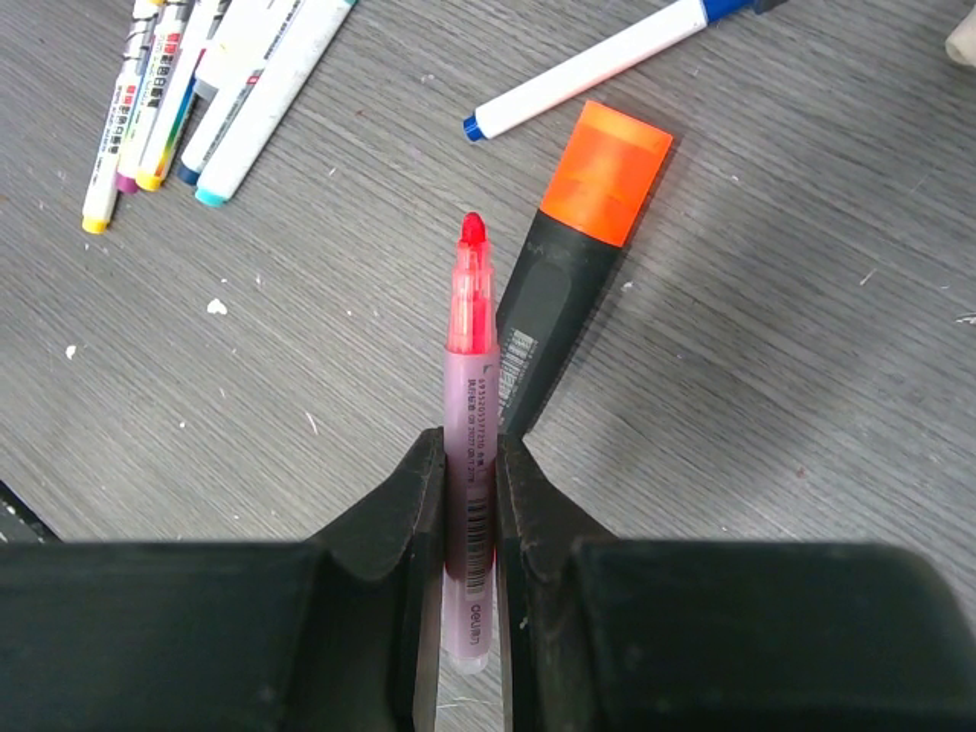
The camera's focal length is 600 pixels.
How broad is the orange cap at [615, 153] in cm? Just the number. 2.6
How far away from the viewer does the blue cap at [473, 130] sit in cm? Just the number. 18.4
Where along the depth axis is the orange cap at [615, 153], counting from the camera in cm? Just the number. 16.1
